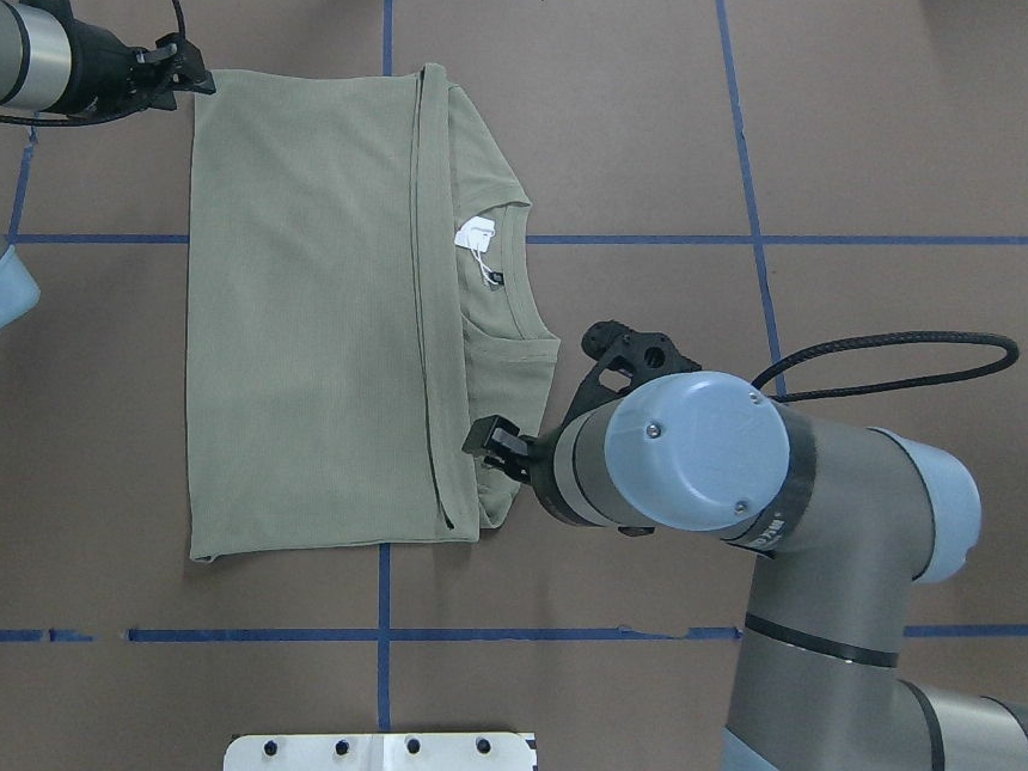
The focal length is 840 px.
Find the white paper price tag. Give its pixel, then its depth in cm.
(476, 234), 89.7 cm
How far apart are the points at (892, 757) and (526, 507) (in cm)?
41.2
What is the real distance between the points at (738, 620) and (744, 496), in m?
0.440
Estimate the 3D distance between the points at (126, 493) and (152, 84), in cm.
37.7
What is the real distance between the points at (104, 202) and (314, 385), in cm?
31.7
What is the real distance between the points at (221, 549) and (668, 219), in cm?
57.5
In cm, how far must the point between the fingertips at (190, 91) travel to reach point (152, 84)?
10.5
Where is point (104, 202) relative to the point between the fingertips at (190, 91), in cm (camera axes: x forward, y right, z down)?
9.8, -11.9, 9.1
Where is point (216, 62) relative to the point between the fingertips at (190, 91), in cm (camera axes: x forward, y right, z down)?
17.3, -1.4, -8.5
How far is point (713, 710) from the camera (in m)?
0.737
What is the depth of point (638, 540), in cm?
79.2
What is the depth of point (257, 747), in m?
0.711
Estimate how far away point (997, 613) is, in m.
0.769
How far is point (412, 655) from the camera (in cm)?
75.3
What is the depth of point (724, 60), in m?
0.984
